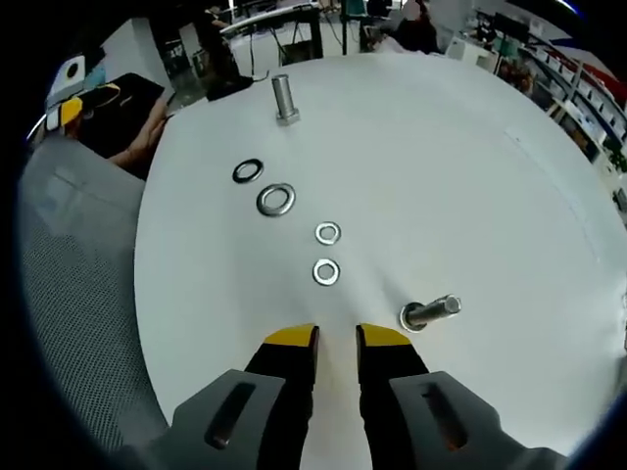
Query: Say how far pixel (225, 78) is from pixel (428, 365). Give it in cm.
Result: 56.1 cm
Query: Which has the lower depth value, pixel (332, 200) or the upright stud @ (284, 98)?
Result: pixel (332, 200)
